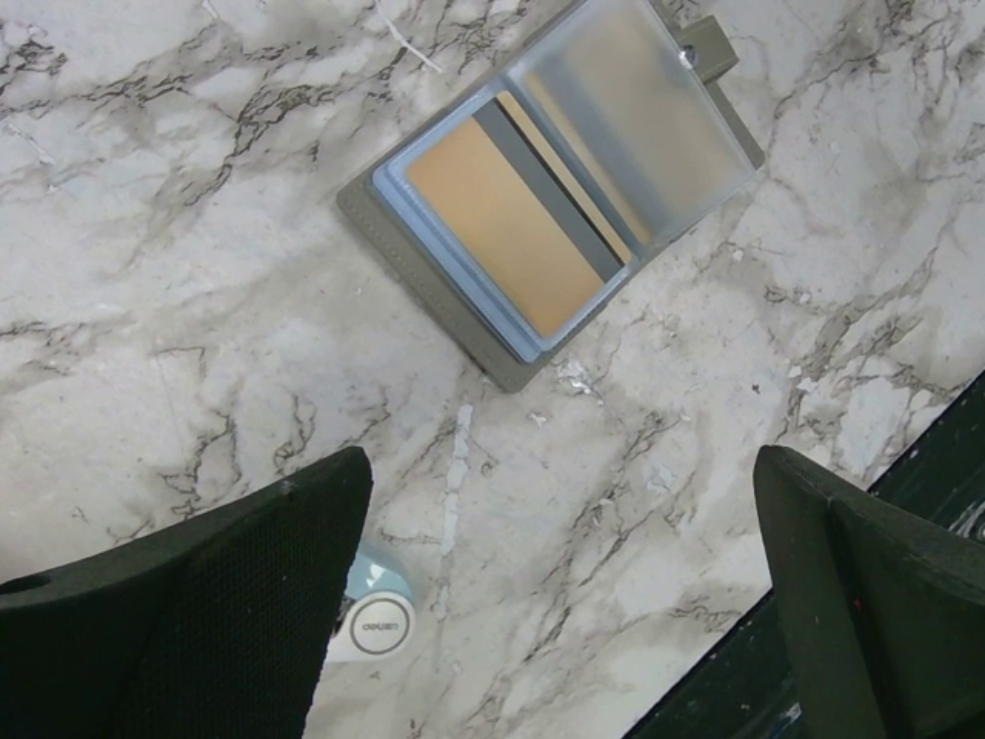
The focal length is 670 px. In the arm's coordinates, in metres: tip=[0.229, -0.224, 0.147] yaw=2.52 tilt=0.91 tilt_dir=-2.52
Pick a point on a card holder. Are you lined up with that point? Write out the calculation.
Card holder: pixel (517, 208)
Going straight down, the gripper lands at: (447, 414)
Gap right in the picture ≈ 0.025 m
Gap up in the picture ≈ 0.083 m
Picture right, in the arm's axes = (cos(yaw), sin(yaw)) = (cos(2.52), sin(2.52)) = (-0.813, 0.582)
Picture up, in the arm's axes = (-sin(yaw), cos(yaw)) = (-0.582, -0.813)
Move = gap right × picture right + gap up × picture up = 0.025 × (-0.813, 0.582) + 0.083 × (-0.582, -0.813) = (-0.069, -0.053) m
New position = tip + move = (0.229, -0.224) + (-0.069, -0.053) = (0.160, -0.277) m
Length of the move = √((-0.069)² + (-0.053)²) = 0.087 m
Lined up (within 0.02 m)? 0.087 ≥ 0.02, so no
